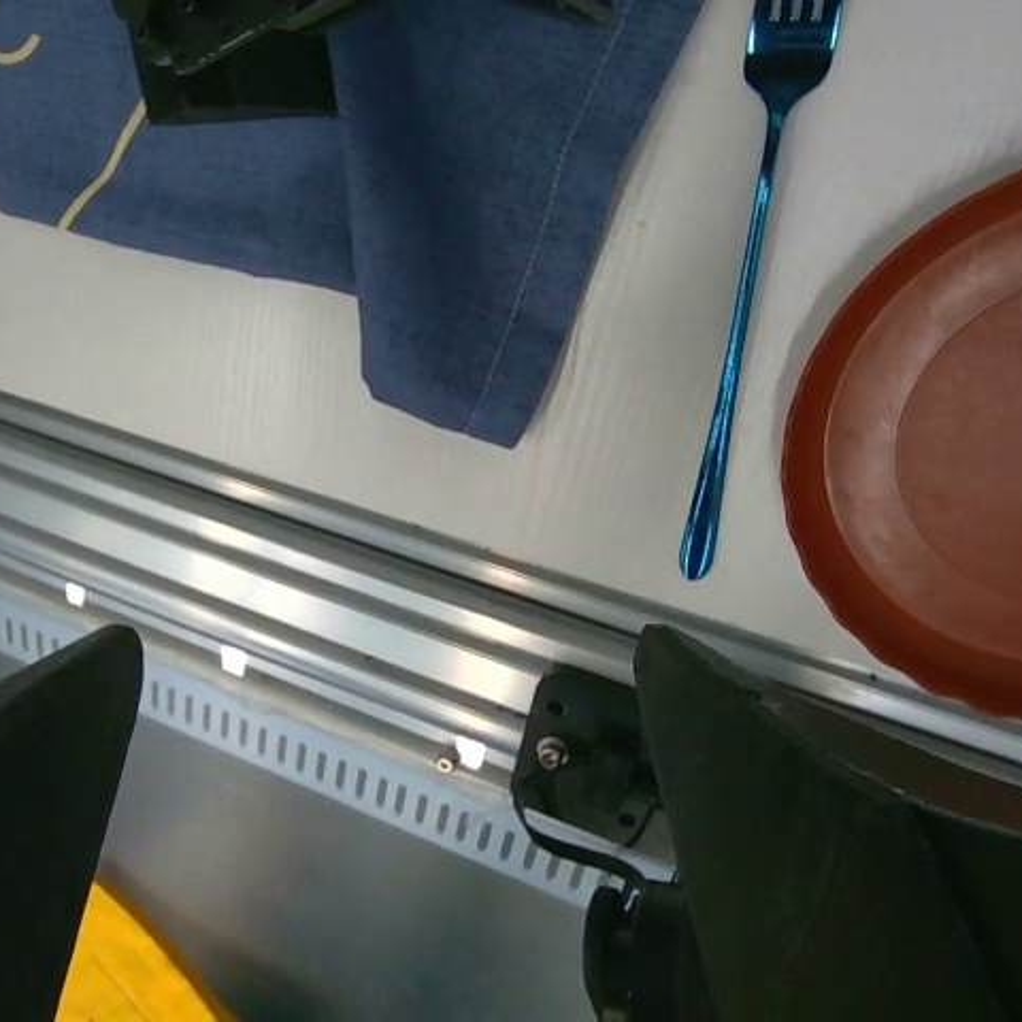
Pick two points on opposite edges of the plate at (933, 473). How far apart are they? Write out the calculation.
Actual span ≈ 14.9 cm
Edge pixels: (934, 220), (934, 690)
Span in the image = 690 − 220 = 470 px
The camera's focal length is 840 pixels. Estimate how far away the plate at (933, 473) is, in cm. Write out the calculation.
Distance = focal length × actual span / span in the image = 840 × 14.9 / 470 = 26.6 cm
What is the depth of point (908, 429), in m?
0.262
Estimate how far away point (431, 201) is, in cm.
29.0
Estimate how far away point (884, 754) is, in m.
0.088
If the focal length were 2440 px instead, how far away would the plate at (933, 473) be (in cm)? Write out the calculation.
Distance = focal length × actual span / span in the image = 2440 × 14.9 / 470 = 77.4 cm
